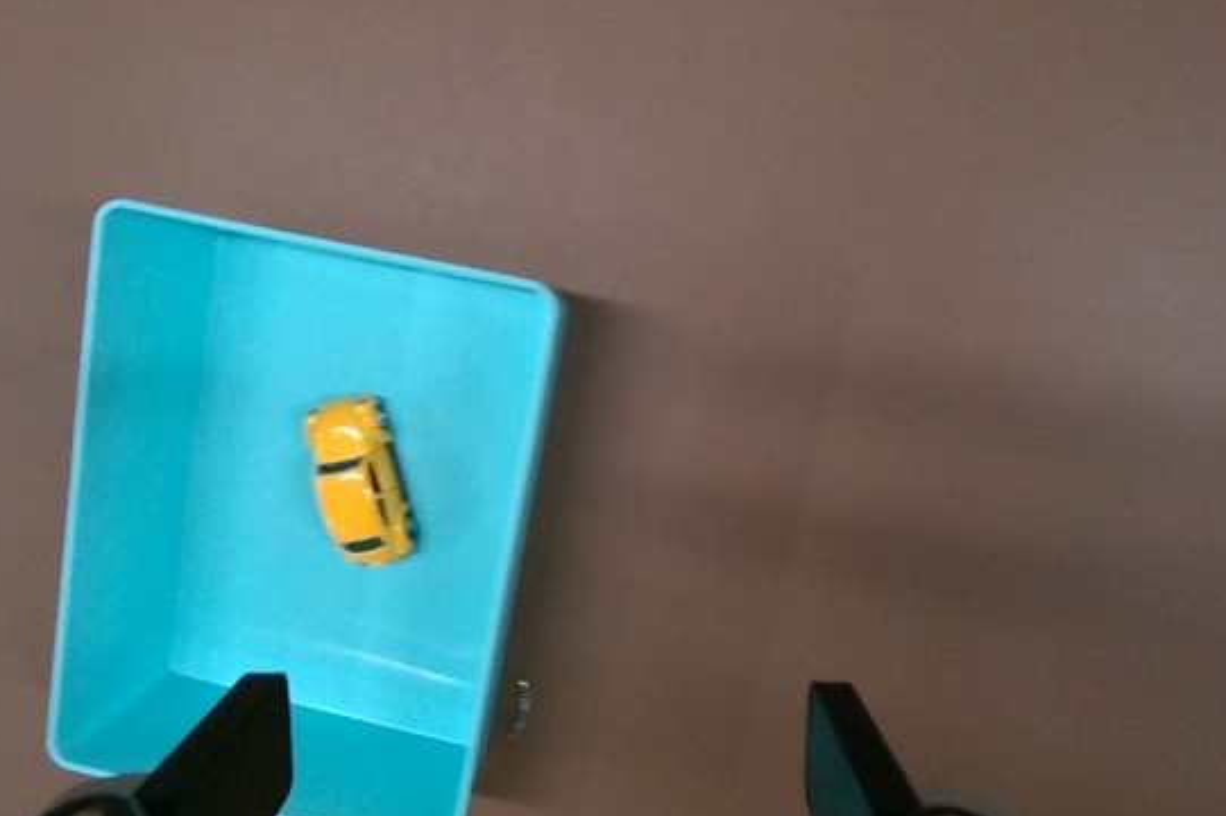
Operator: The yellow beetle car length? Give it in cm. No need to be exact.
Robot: 10 cm
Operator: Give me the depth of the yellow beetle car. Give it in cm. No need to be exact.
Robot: 52 cm
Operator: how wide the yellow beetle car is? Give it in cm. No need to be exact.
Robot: 5 cm
